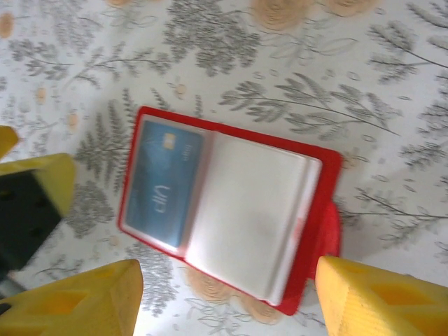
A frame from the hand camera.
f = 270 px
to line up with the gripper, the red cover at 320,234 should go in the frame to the left.
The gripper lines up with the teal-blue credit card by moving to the left.
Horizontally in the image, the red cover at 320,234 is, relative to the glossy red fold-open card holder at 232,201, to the right.
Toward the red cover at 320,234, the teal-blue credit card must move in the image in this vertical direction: down.
